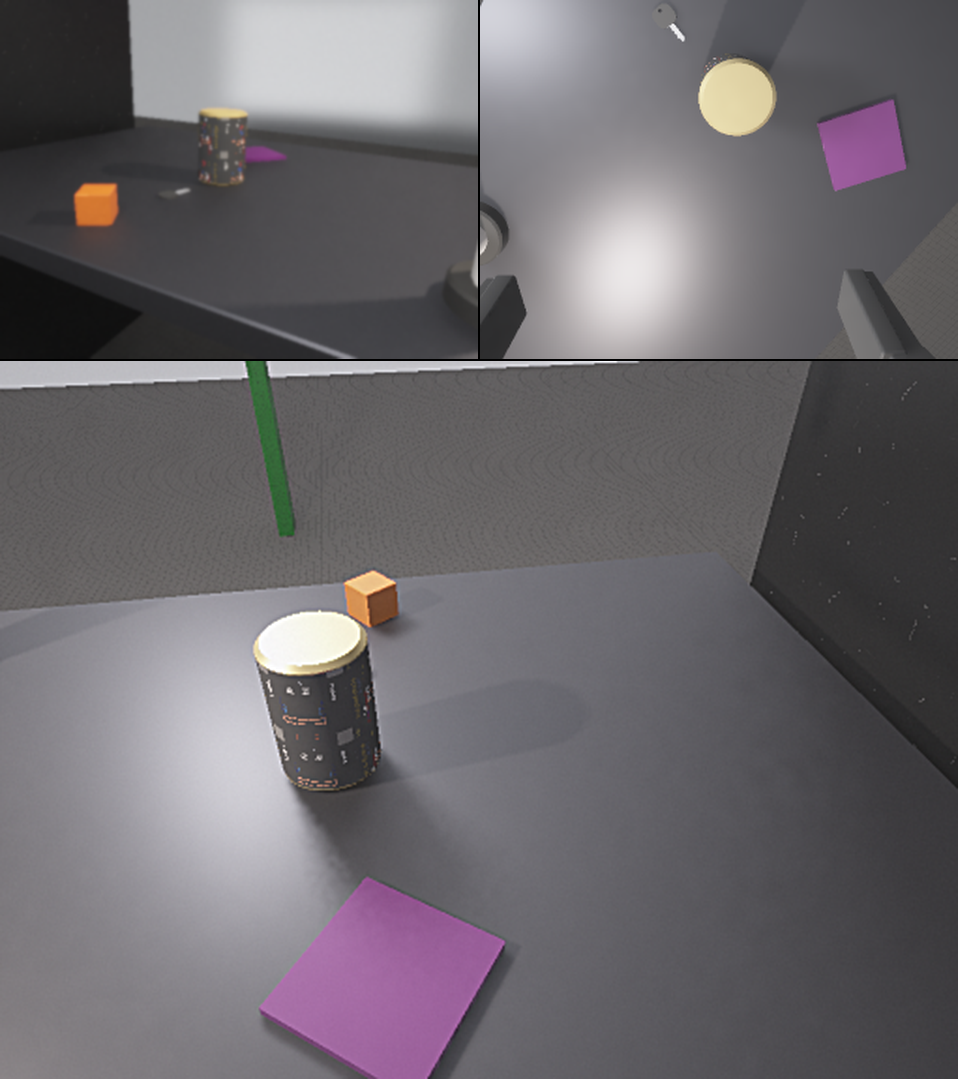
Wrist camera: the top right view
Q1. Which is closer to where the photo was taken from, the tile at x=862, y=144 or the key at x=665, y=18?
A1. key

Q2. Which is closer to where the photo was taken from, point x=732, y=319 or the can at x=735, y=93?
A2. can at x=735, y=93

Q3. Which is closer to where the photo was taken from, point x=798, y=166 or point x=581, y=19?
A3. point x=581, y=19

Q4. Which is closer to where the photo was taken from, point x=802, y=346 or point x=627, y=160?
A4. point x=627, y=160

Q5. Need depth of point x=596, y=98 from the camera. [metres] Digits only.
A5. 0.437

